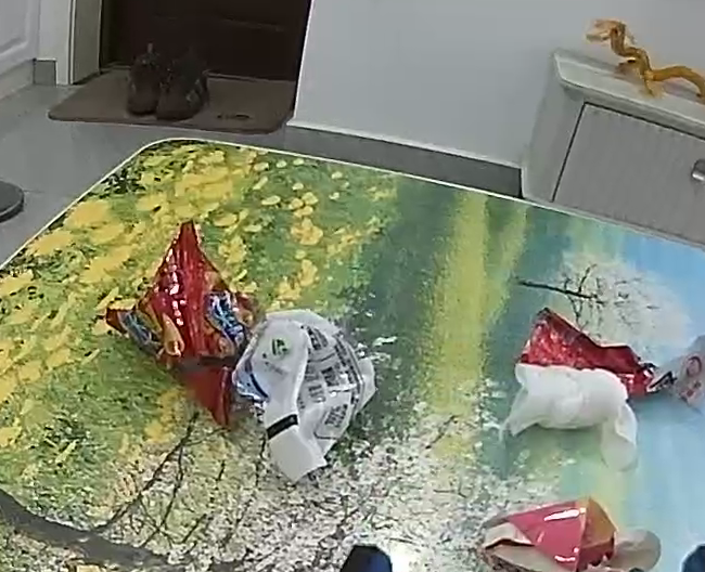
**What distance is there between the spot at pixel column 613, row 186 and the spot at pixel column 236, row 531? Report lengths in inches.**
49.2 inches

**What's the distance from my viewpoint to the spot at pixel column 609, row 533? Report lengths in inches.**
9.2 inches

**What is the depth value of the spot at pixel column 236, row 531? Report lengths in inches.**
10.1 inches

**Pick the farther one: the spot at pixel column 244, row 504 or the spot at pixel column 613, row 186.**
the spot at pixel column 613, row 186

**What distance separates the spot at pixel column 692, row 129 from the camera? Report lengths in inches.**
47.5 inches

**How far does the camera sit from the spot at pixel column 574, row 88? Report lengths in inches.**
48.6 inches

